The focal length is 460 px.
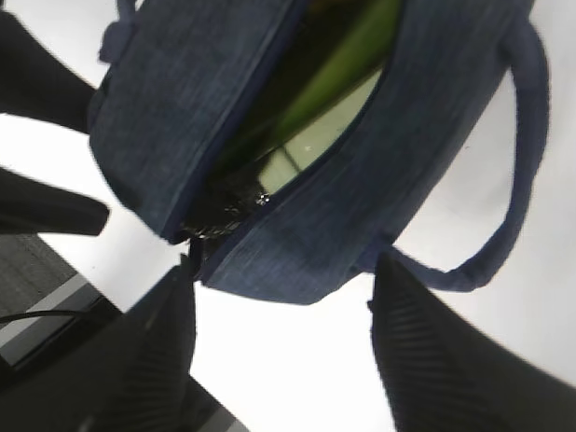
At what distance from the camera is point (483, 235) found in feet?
1.143

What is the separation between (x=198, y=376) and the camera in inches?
15.49

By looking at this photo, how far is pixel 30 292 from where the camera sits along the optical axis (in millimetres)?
1288

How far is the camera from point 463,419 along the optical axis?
6.8cm

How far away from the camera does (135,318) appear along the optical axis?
90mm

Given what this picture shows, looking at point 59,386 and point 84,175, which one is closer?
point 59,386

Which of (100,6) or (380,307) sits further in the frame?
(100,6)

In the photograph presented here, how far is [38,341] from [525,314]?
2.545 ft

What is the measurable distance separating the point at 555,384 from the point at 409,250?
29.4 centimetres

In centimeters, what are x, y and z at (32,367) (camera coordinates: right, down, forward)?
(-36.2, 21.3, 66.0)

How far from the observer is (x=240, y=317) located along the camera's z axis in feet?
1.263

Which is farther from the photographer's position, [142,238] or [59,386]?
[142,238]

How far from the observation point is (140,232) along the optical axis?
401 mm

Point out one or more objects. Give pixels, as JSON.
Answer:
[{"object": "smooth dark green cucumber", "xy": [340, 59]}]

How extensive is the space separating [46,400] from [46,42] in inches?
17.01

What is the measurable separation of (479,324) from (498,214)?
8.4 cm

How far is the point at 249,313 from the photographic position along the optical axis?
15.10 inches

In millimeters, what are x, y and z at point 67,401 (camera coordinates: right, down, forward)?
(-30, 26, 65)
